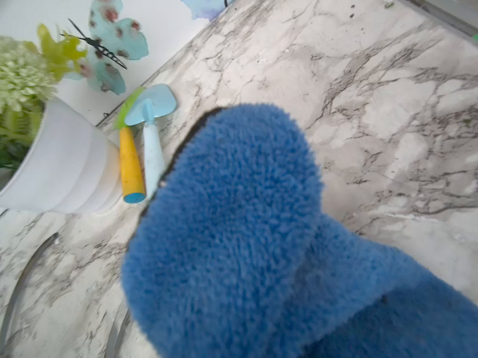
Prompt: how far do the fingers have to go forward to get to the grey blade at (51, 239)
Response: About 21.3 centimeters

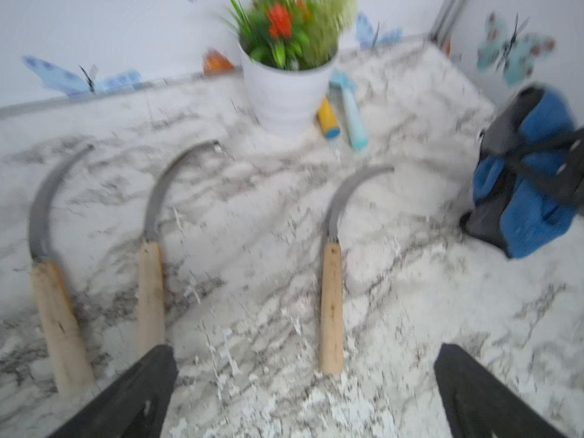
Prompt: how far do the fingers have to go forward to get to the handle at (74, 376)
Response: About 8.1 centimeters

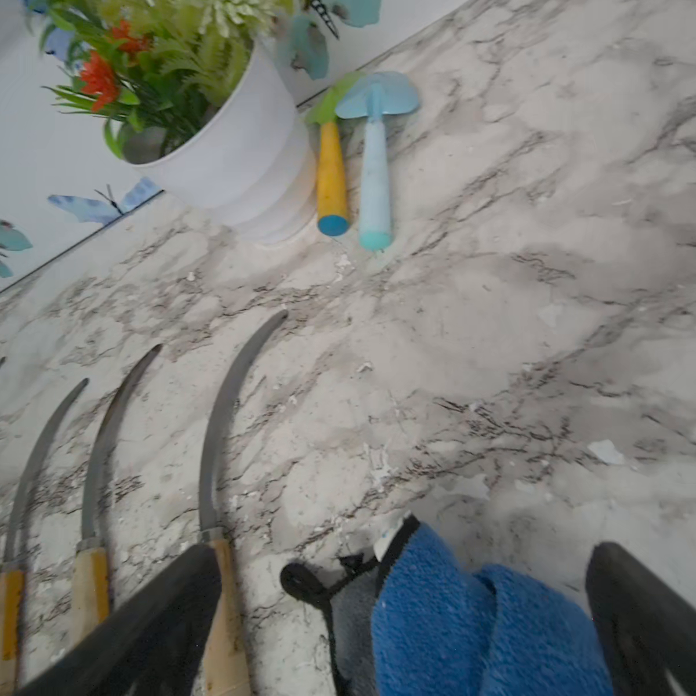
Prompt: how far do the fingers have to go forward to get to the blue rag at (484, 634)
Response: About 2.4 centimeters

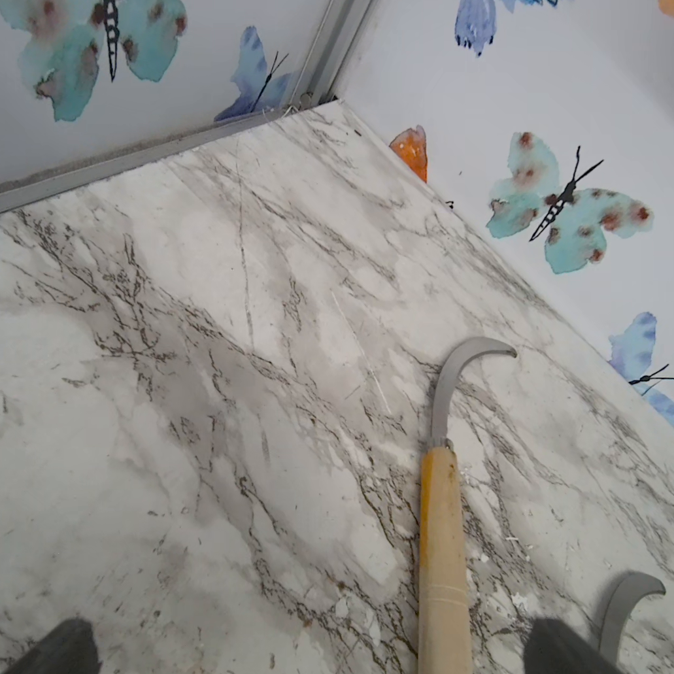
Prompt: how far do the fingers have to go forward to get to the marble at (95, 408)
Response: About 11.3 centimeters

